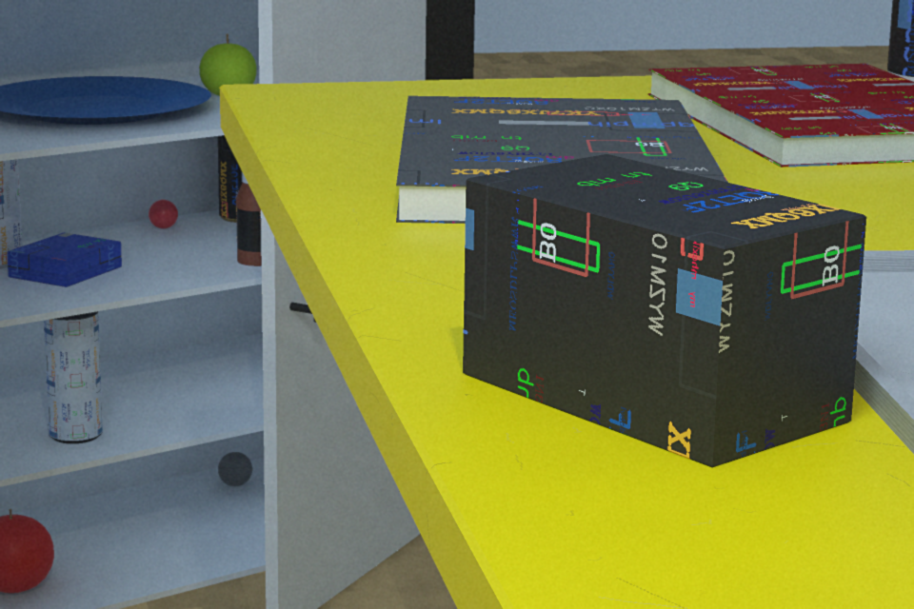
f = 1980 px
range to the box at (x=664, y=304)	63 cm
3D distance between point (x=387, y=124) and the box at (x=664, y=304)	55 cm
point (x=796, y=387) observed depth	64 cm
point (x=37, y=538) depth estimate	197 cm
